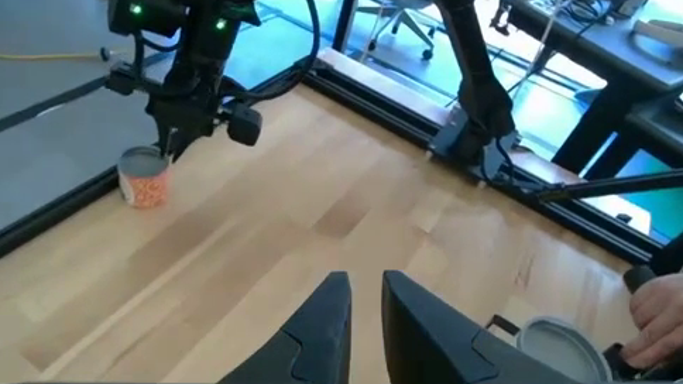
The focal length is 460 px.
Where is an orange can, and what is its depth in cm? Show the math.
Position in the image: (141, 163)
Endpoints: (142, 147), (142, 208)
Apparent size = 208 - 147 = 61 px
True size ≈ 8.1 cm
Depth = focal length · true size / apparent size = 460 · 8.1 / 61 = 61.1 cm
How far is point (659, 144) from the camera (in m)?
1.002
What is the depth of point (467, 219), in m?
0.746
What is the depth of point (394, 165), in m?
0.800
